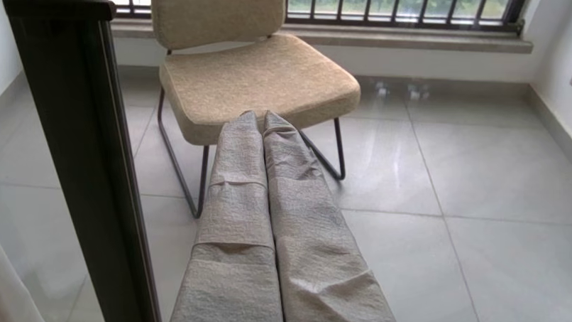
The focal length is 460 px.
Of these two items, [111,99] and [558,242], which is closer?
[111,99]

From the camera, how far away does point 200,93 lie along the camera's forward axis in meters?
1.42

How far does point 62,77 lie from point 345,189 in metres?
1.27

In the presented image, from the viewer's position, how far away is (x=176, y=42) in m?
1.56

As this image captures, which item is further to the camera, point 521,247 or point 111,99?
point 521,247

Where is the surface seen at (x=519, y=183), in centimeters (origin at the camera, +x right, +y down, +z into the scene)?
(80.5, 7.8, 174.5)

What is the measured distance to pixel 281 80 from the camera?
1.52m

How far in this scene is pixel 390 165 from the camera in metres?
1.78

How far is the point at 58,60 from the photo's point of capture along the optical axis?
0.50 m

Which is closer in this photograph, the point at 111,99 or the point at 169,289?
the point at 111,99

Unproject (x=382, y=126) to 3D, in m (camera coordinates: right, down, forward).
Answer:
(0.381, -0.134, 1.943)

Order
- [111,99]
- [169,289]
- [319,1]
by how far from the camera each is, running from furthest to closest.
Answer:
[319,1]
[169,289]
[111,99]

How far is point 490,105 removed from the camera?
206.8 cm

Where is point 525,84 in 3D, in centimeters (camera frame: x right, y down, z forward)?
(98.9, -31.7, 209.2)

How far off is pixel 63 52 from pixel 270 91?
1006mm

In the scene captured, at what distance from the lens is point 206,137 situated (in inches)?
51.31

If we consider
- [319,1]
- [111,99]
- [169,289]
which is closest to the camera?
[111,99]

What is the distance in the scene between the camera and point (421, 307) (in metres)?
1.37

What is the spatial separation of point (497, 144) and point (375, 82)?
54.7 centimetres

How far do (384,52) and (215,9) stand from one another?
788 millimetres

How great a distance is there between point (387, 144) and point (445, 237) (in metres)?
0.45

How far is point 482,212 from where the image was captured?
5.373 feet

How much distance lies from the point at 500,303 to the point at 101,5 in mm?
1358
